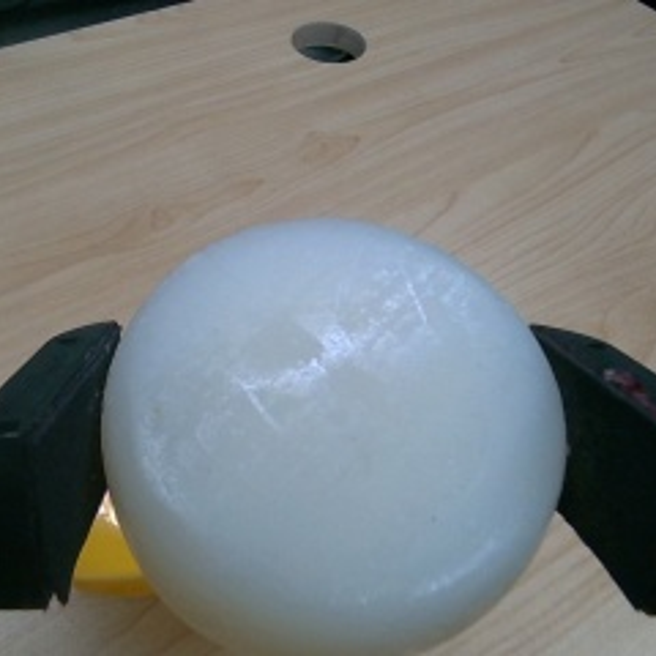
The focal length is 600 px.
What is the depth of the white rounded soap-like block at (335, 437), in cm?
8.1
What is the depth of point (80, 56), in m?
0.366
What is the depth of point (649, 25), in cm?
43.3
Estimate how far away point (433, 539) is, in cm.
7.1
